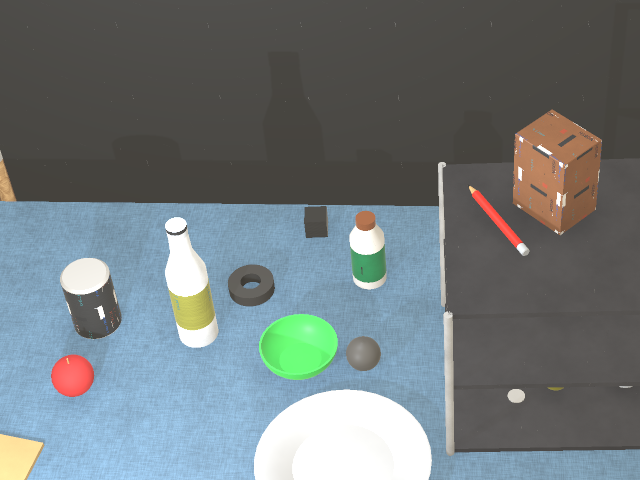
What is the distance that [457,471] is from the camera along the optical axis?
73.43 inches

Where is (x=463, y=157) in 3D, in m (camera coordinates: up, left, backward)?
(0.143, -0.248, -2.367)

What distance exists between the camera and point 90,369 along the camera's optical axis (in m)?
1.990

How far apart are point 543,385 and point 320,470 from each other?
33.3 centimetres

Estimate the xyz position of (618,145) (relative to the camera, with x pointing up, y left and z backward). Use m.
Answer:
(0.160, -0.505, -2.314)

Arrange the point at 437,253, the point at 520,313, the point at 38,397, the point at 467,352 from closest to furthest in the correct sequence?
the point at 520,313 → the point at 467,352 → the point at 38,397 → the point at 437,253

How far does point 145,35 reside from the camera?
224.3 centimetres

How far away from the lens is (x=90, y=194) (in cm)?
252.0

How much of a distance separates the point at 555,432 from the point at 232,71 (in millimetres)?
820

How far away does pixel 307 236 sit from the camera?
2.200 meters

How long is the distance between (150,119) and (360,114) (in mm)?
367

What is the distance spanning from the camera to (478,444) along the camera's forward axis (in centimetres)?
188.4

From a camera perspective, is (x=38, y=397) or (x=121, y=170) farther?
(x=121, y=170)

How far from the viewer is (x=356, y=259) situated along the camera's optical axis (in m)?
2.076

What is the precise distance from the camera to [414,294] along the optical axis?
6.886 feet

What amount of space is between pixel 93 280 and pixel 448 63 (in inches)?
26.61
